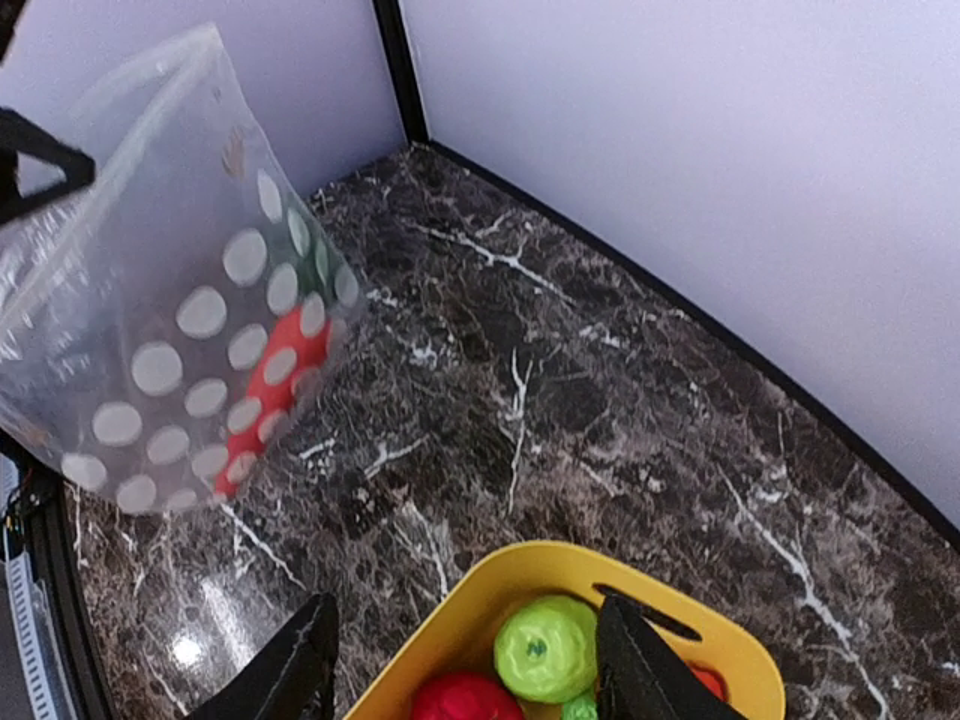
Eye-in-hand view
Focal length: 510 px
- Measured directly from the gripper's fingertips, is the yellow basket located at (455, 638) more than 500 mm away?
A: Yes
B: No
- B
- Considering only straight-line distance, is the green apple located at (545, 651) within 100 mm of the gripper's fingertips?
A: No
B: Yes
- A
